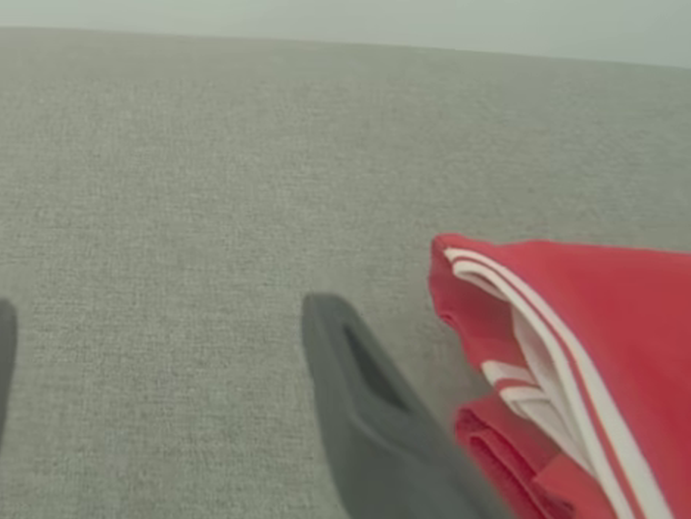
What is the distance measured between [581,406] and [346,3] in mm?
540

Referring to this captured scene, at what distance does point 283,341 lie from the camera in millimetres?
257

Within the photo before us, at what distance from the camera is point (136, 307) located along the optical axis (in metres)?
0.26

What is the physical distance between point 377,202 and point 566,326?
0.432 ft

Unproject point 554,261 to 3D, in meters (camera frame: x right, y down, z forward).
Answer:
(0.062, 0.001, 0.239)

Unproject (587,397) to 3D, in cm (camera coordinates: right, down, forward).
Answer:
(6.1, 3.6, 20.6)

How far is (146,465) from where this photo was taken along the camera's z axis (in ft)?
0.69

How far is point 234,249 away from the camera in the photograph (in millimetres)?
289

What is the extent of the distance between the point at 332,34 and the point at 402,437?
2.120 ft

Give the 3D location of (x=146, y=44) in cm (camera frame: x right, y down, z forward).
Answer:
(-12.2, -13.4, 43.5)

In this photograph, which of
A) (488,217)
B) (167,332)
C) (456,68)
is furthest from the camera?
(456,68)

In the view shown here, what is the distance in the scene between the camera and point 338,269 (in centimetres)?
29.2

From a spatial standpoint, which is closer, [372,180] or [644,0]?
[372,180]

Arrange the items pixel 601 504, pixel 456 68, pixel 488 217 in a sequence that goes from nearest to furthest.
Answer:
1. pixel 601 504
2. pixel 488 217
3. pixel 456 68

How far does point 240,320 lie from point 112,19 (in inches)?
19.29

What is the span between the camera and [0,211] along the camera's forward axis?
28.2cm

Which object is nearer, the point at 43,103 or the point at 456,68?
the point at 43,103

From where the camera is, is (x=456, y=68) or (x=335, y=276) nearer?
(x=335, y=276)

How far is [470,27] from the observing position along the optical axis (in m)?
0.70

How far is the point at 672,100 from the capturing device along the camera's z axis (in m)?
0.48

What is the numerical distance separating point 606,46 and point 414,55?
32.1 centimetres

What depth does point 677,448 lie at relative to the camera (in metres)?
0.21

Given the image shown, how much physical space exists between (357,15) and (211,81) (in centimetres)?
31.1
